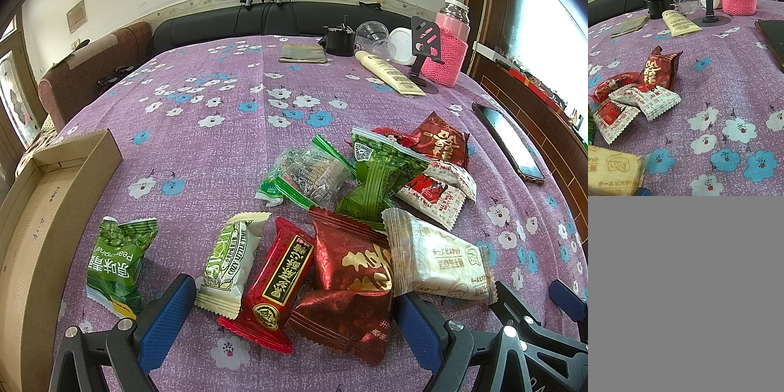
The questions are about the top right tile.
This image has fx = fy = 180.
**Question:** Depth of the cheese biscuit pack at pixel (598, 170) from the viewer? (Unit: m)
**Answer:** 0.115 m

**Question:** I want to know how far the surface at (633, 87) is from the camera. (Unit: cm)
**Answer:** 17.1 cm

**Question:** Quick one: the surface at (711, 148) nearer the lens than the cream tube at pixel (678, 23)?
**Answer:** Yes

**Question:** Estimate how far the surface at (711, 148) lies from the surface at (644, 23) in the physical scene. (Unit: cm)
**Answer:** 39.9 cm

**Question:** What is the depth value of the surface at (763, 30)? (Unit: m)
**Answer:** 0.255 m

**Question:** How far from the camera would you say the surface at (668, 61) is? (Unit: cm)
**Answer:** 18.3 cm

